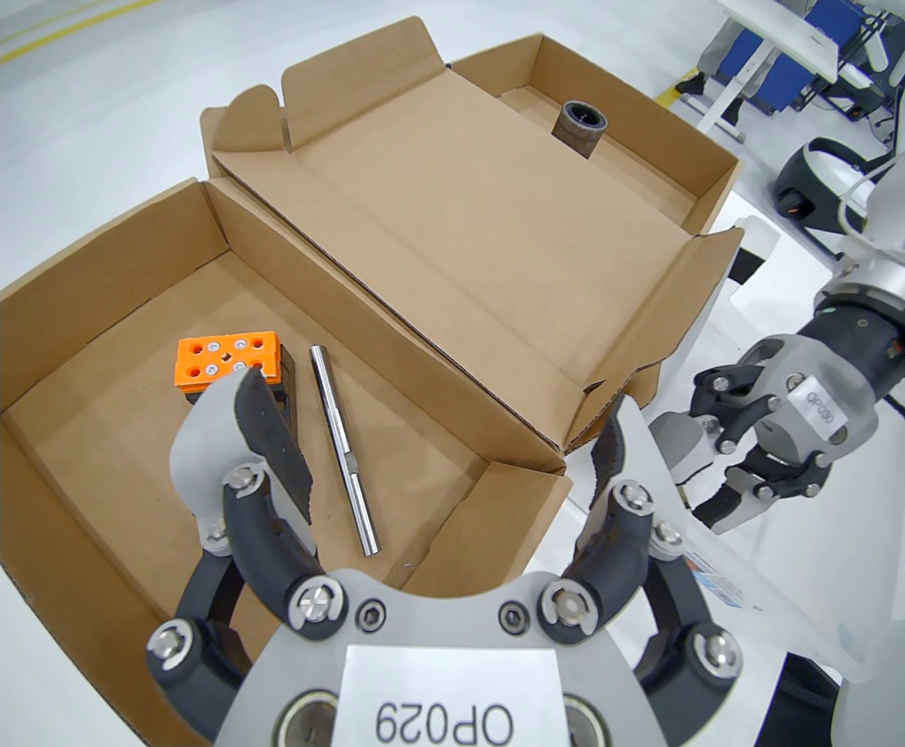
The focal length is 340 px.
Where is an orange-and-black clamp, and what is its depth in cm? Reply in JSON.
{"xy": [224, 358], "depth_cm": 20.0}
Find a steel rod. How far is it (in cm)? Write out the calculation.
Pixel: (341, 450)
Edge pixels: (314, 345), (373, 553)
Size in the image = √((373 − 314)² + (553 − 345)²) = 216 px
Physical size ≈ 14.9 cm
Depth = focal length × physical size / size in the image = 340 × 14.9 / 216 = 23.5 cm
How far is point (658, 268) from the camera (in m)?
0.284
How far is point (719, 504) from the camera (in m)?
0.202
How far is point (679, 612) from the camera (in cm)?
6.8
